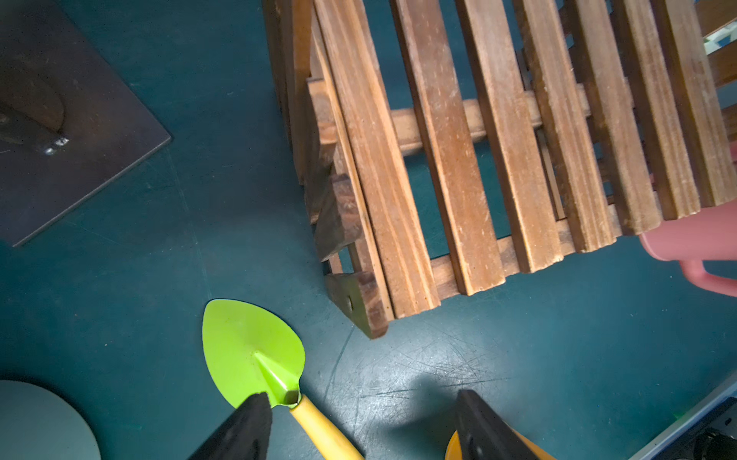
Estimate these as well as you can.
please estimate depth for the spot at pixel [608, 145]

Approximately 0.143 m.

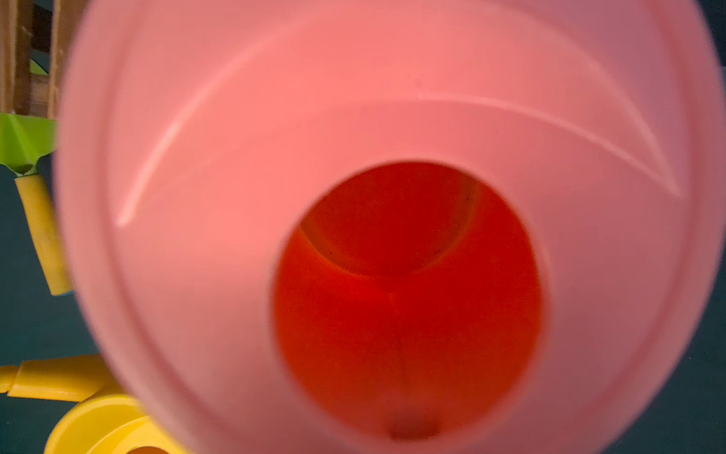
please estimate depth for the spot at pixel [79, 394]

Approximately 0.246 m.

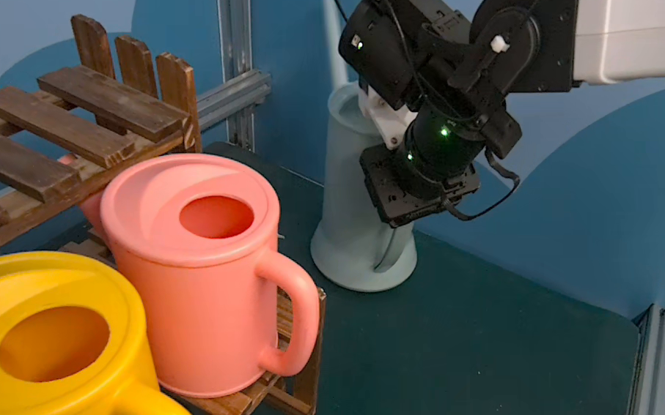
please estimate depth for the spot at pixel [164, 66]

Approximately 0.343 m.

